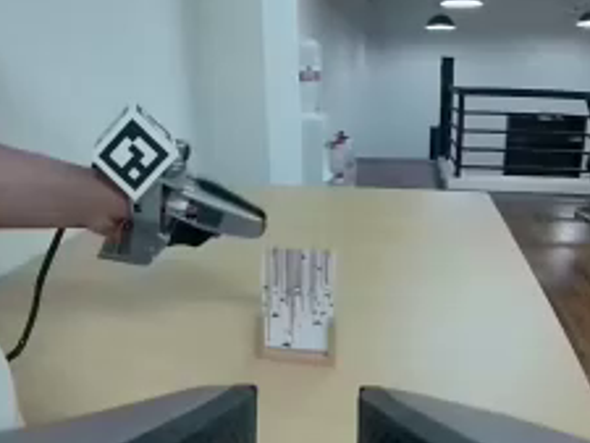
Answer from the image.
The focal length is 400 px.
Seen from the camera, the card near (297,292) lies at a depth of 48.3 cm.
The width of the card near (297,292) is 8.8 cm.
